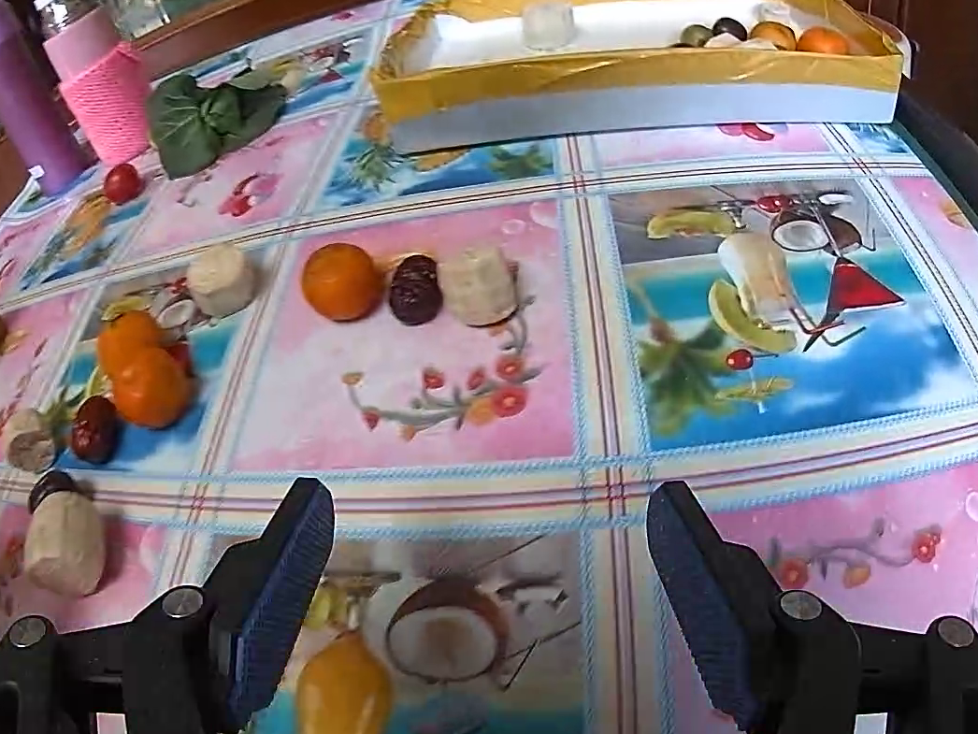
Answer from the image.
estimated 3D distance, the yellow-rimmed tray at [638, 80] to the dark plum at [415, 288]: 0.152 metres.
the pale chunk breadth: 0.026 metres.
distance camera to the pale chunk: 0.201 metres.
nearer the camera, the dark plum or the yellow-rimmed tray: The dark plum.
